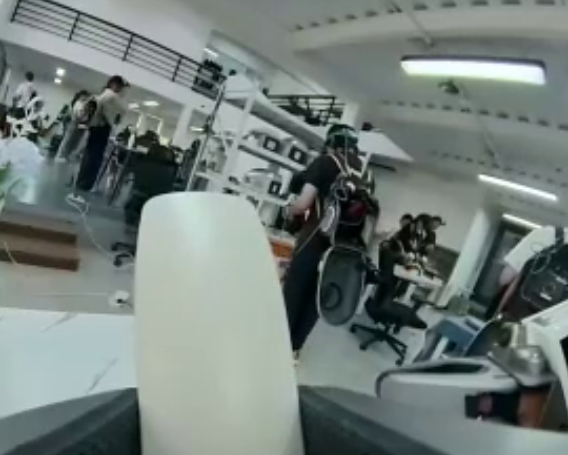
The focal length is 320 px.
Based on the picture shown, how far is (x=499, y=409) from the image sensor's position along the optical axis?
0.191 metres

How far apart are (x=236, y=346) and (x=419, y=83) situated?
14.362 ft

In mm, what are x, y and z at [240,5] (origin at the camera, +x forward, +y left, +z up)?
(3039, 377, 2394)

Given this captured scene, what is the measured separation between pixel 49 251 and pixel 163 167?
4.837ft

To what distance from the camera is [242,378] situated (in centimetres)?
8.3

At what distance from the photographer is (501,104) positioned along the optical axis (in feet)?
11.004

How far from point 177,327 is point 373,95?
200.31 inches

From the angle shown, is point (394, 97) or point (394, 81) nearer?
point (394, 81)

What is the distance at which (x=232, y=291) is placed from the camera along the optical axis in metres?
0.095

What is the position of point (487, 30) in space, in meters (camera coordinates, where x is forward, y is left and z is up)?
(2.070, -1.564, 1.459)

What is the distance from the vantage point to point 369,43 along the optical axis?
3.157 meters

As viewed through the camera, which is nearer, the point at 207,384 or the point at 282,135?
the point at 207,384

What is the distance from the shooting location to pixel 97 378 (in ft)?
1.341

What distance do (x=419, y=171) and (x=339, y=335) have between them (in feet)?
12.105

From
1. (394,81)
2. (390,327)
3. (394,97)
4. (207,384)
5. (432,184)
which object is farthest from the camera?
(432,184)

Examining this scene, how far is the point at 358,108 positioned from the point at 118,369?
15.656 ft

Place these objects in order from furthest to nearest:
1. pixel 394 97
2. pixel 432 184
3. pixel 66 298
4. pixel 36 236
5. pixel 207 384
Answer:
1. pixel 432 184
2. pixel 394 97
3. pixel 36 236
4. pixel 66 298
5. pixel 207 384

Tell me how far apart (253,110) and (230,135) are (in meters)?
0.401

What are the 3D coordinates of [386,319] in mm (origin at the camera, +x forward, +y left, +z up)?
(3107, -1034, -897)

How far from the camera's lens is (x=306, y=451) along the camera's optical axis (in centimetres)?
8.3

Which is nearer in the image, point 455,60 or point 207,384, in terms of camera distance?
point 207,384

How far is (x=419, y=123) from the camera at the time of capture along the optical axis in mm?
4528

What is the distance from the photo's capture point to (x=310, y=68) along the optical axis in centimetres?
391.6
